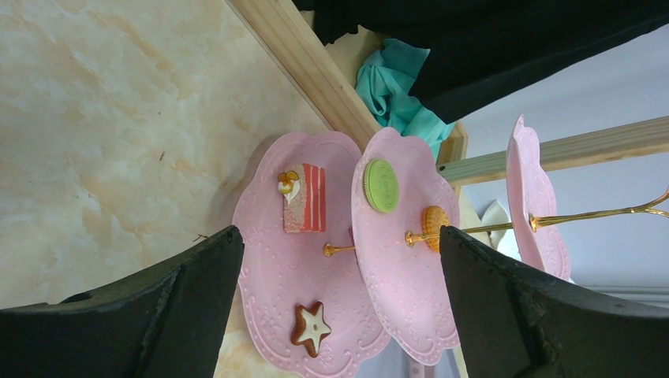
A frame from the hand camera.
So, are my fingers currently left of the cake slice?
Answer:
no
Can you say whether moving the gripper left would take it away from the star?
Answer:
no
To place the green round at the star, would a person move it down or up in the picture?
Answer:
down
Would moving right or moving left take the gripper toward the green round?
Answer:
right
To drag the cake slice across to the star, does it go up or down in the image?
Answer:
down
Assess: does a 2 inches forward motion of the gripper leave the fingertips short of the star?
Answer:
no
